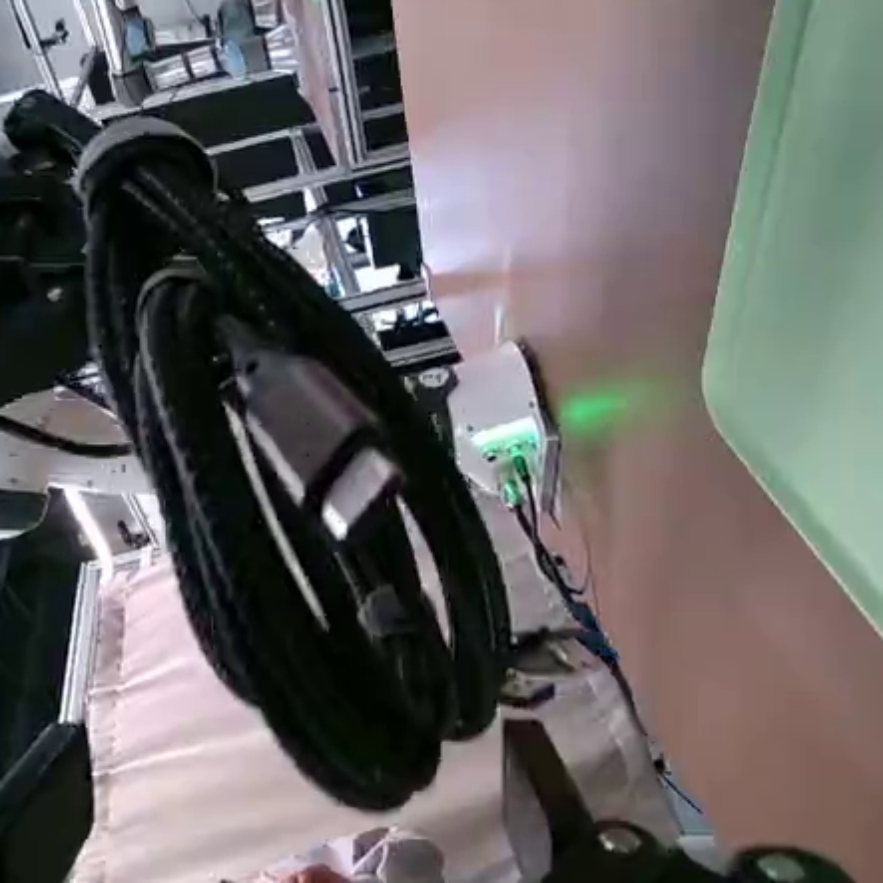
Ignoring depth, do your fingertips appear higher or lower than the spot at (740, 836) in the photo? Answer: higher
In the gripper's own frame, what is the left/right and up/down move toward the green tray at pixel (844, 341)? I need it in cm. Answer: right by 25 cm, then up by 9 cm
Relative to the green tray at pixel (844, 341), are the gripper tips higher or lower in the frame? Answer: lower
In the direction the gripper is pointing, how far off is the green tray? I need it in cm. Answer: about 23 cm
